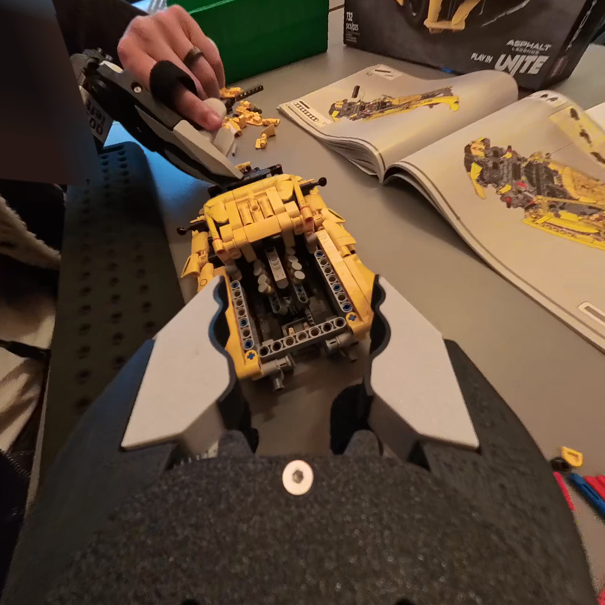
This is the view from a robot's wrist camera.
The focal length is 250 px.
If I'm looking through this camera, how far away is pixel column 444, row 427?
I'd estimate 6.2 cm.
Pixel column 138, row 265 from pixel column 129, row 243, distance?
About 3.7 cm.
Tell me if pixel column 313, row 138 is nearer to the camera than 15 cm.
No.
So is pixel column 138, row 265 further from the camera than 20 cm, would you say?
Yes.
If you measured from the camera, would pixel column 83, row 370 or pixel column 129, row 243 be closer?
Should be pixel column 83, row 370.
